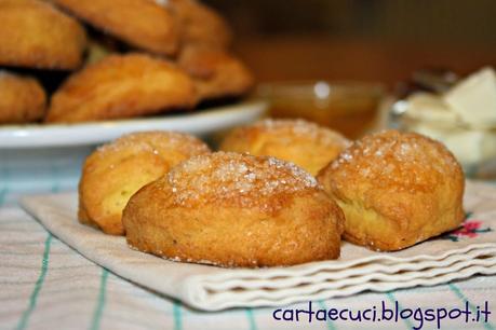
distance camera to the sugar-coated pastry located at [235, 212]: 36.8 cm.
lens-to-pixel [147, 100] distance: 53.2 cm.
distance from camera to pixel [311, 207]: 37.6 cm.
